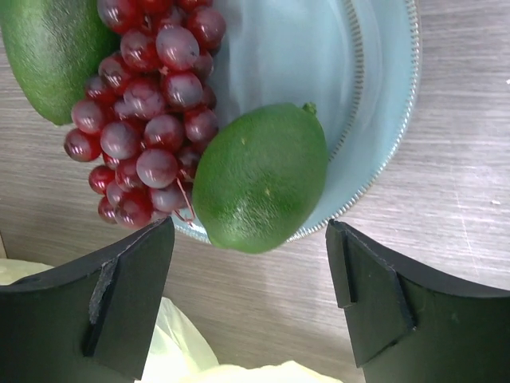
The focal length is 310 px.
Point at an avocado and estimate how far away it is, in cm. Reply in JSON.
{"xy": [260, 177], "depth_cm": 14.7}
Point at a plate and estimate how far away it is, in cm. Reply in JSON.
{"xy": [346, 56], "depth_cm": 16.7}
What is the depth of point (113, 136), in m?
0.162
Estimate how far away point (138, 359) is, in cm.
10.6
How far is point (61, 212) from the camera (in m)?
0.303
